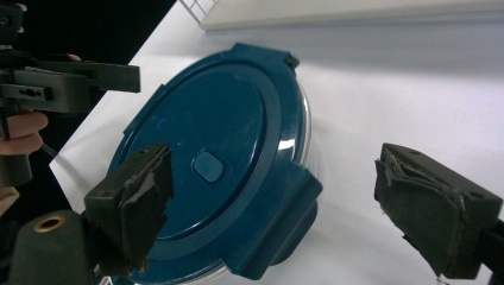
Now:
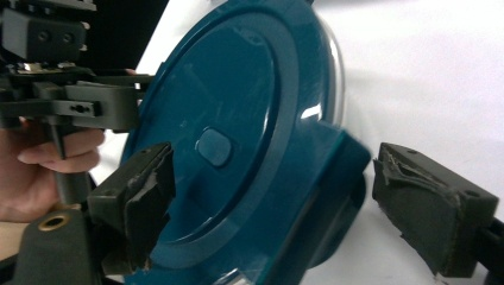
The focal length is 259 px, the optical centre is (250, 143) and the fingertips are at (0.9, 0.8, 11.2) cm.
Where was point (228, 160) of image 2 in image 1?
[220, 179]
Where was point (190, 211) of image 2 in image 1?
[181, 216]
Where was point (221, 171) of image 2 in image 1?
[213, 186]
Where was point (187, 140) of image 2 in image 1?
[184, 157]
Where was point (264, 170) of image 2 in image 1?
[247, 189]
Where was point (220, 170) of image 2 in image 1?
[212, 185]
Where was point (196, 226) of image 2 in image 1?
[186, 227]
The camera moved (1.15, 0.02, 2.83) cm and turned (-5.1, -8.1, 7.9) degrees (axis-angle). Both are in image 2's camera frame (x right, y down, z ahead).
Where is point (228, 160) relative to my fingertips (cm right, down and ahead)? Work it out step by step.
Match in image 1: (220, 179)
Lens distortion: small
Corrected for the turn = (220, 179) rotated by (5.1, 8.1, -7.9) degrees = (260, 157)
Parallax in x = 260 - 228 = 32 px
Pixels from centre = 260 - 250 = 10 px
Depth = (focal length × move right - pixels from centre × move ahead) / parallax = (259 × 1.15 - 10 × 2.83) / 32 = (297.85 - 28.3) / 32 = 269.55 / 32 = 8.4 cm
Right of the camera = (x - centre x) × depth / focal length = (228 - 250) × 8.4 / 259 = -0.7 cm
Down from the camera = (y - centre y) × depth / focal length = (160 - 143) × 8.4 / 259 = 0.6 cm
Offset = (right, down, depth) - fingertips = (-0.7, 0.6, 8.4) - (0.9, 0.8, 11.2) = (-1.6, -0.2, -2.8) cm
Would the fingertips close on that exact spot? maybe
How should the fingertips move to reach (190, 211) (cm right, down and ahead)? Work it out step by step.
Match in image 1: (181, 216)
Lens distortion: small
Corrected for the turn = (181, 216) rotated by (5.1, 8.1, -7.9) degrees = (229, 196)
Parallax in x = 229 - 190 = 39 px
Pixels from centre = 229 - 250 = -21 px
Depth = (focal length × move right - pixels from centre × move ahead) / parallax = (259 × 1.15 - (-21) × 2.83) / 39 = (297.85 - (-59.43)) / 39 = 357.28 / 39 = 9.2 cm
Right of the camera = (x - centre x) × depth / focal length = (190 - 250) × 9.2 / 259 = -2.1 cm
Down from the camera = (y - centre y) × depth / focal length = (211 - 143) × 9.2 / 259 = 2.4 cm
Offset = (right, down, depth) - fingertips = (-2.1, 2.4, 9.2) - (0.9, 0.8, 11.2) = (-3.0, 1.6, -2.0) cm
Would the fingertips close on that exact spot? maybe
